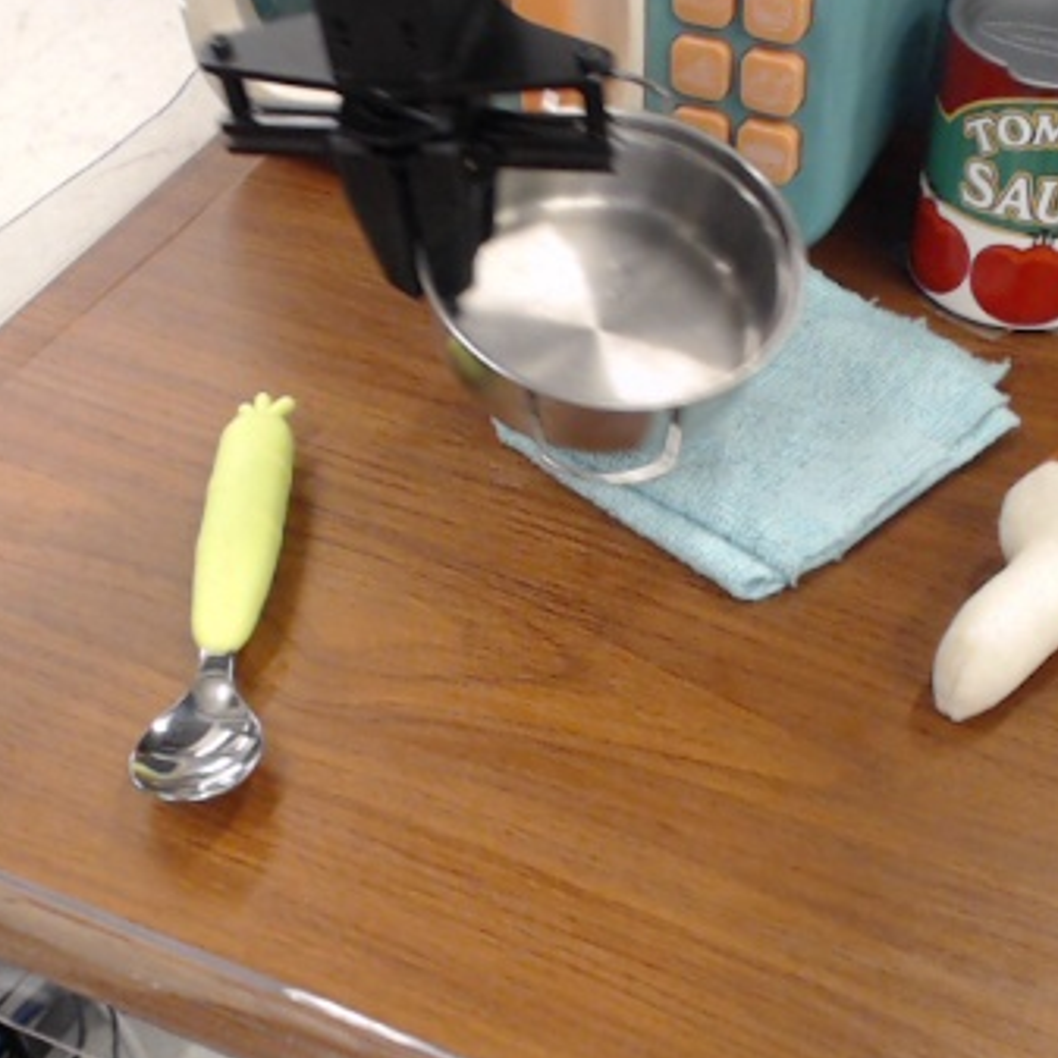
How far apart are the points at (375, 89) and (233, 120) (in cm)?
4.9
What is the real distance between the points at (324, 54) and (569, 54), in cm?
6.0
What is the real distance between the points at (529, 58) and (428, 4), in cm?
2.9
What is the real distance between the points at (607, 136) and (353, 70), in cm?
6.2
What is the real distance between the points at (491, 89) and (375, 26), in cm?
3.0
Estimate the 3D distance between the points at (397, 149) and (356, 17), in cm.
4.2
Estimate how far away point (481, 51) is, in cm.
45.1
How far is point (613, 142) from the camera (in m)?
0.456
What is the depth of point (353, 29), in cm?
43.8
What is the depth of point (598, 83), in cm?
44.2
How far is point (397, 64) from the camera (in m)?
0.443
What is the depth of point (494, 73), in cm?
44.5
